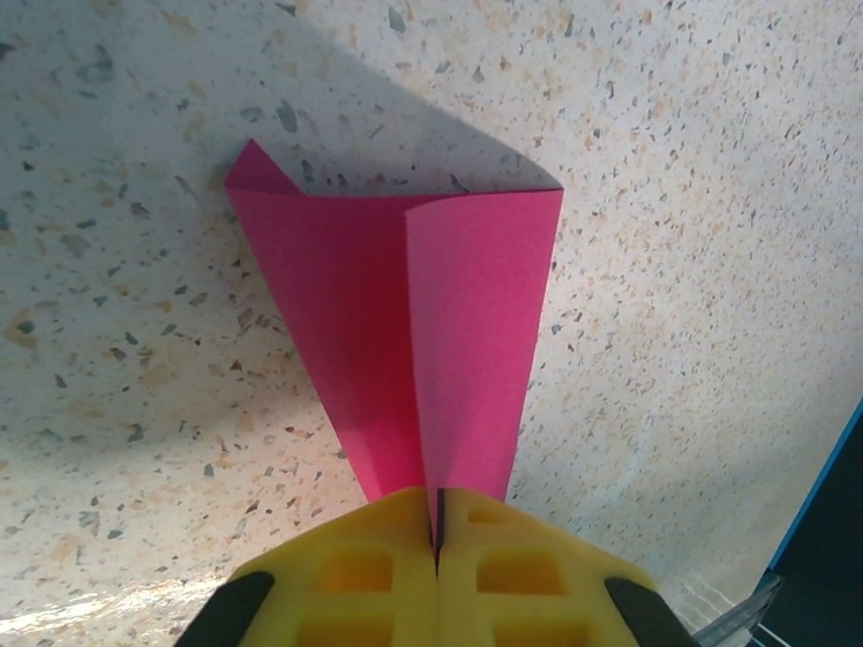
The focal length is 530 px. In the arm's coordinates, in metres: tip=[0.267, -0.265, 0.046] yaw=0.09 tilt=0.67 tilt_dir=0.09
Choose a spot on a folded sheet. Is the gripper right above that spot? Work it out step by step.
Folded sheet: at (406, 325)
Going straight down, the gripper lands at: (361, 438)
Offset right in the picture: about 0.009 m
Offset up in the picture: about 0.026 m
Picture right, in the arm's axes = (cos(yaw), sin(yaw)) = (cos(0.09), sin(0.09)) = (0.996, 0.090)
Picture up, in the arm's axes = (-sin(yaw), cos(yaw)) = (-0.090, 0.996)
Move = offset right * picture right + offset up * picture up = 0.009 * (0.996, 0.090) + 0.026 * (-0.090, 0.996) = (0.007, 0.027) m
New position = tip + move = (0.267, -0.265) + (0.007, 0.027) = (0.274, -0.238) m
Length of the move = sqrt(0.007^2 + 0.027^2) = 0.028 m
Lined up (within 0.02 m)? 0.028 >= 0.02, so no
